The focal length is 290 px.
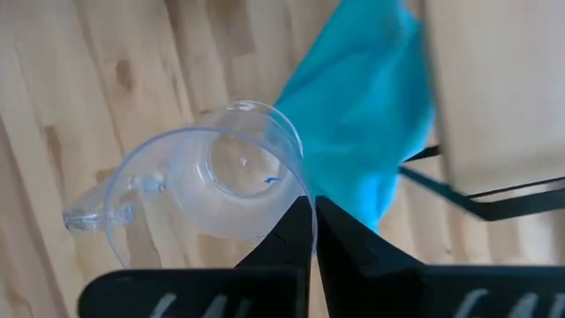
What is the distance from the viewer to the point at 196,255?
1.167ft

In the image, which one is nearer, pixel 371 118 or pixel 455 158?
pixel 455 158

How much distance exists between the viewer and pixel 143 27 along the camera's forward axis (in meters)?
0.31

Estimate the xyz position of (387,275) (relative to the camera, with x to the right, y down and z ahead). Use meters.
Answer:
(0.017, 0.019, 0.048)

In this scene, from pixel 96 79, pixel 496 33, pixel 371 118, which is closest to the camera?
pixel 496 33

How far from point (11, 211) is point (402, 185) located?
47.4cm

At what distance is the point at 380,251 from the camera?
65 millimetres

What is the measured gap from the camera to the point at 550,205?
19.0cm

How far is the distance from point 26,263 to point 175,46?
1.092 ft

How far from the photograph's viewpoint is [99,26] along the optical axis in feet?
1.03

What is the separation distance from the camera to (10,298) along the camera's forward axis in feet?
1.20

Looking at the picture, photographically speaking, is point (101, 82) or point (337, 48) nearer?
point (337, 48)

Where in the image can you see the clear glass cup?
(207,191)

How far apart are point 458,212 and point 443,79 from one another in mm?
225

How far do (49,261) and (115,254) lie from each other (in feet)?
0.28

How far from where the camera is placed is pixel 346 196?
30.6cm

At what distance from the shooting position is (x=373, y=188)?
0.31 metres

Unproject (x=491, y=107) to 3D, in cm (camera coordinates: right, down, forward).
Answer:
(12.5, -3.2, 17.6)
